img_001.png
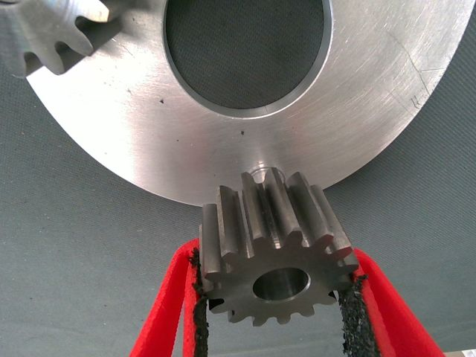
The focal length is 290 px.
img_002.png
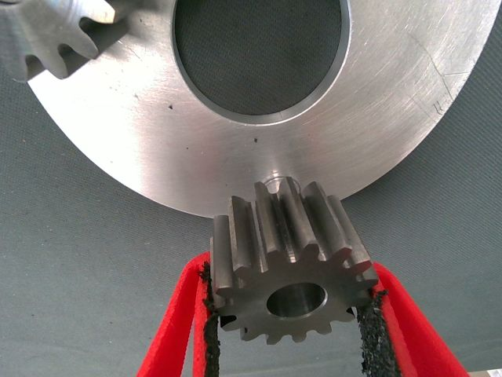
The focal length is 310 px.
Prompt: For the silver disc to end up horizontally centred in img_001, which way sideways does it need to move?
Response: right

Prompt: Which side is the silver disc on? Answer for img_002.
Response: left

